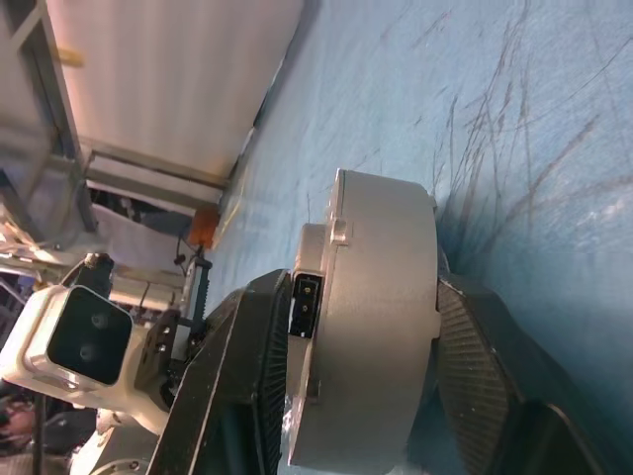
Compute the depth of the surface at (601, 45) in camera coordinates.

Approximately 0.101 meters.

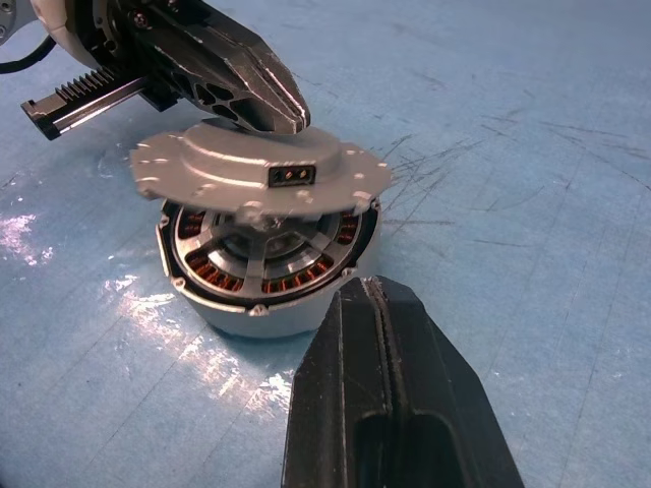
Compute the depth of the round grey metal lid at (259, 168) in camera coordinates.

Approximately 0.126 meters.

